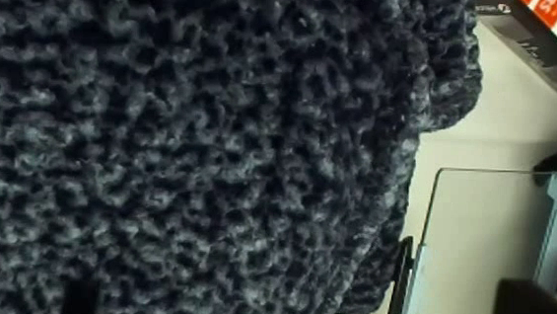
spatial distance point (493, 77) to point (399, 304) (inches): 7.3
proximity winner point (471, 127) vs point (341, 122): point (341, 122)
spatial distance point (71, 242) to point (432, 274) (inches): 13.9
depth separation point (82, 100) to point (493, 77) (inches): 12.4
